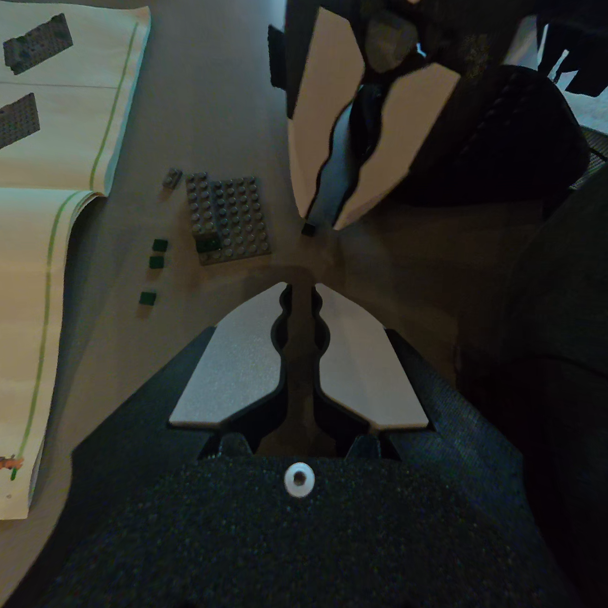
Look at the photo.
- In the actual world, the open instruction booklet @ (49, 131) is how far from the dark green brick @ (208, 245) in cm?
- They're about 15.4 cm apart.
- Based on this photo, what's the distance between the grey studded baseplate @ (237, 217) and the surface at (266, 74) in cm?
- It comes to 14.9 cm.
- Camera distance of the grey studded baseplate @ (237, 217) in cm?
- About 17.9 cm.
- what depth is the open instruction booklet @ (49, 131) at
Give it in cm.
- Maybe 18.9 cm.
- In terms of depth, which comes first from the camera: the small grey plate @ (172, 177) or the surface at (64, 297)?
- Pretty sure it's the surface at (64, 297).
